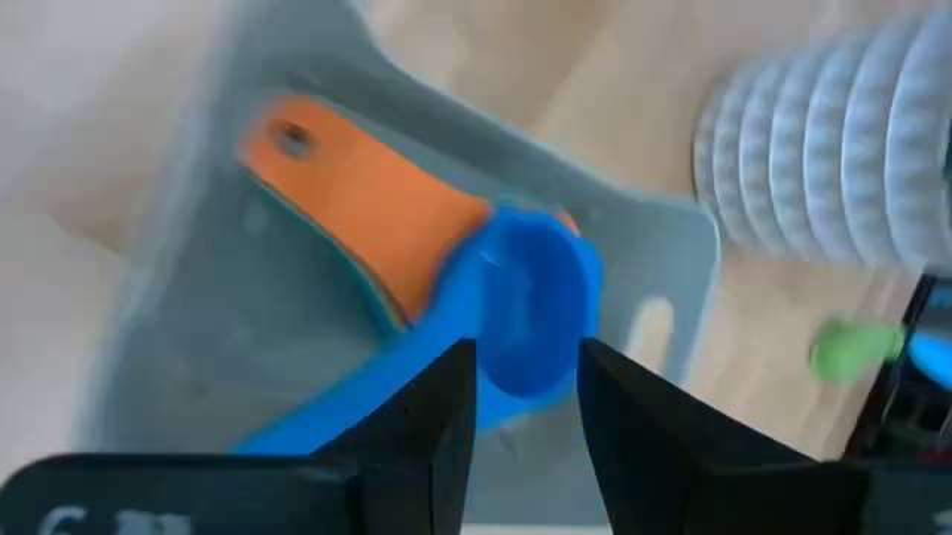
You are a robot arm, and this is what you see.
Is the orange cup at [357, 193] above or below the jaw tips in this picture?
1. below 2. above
2
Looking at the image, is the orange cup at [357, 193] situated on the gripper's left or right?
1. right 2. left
2
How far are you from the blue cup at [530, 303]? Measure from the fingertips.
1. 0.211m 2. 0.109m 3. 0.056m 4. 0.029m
3
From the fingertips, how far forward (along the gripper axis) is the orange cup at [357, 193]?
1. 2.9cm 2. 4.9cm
2
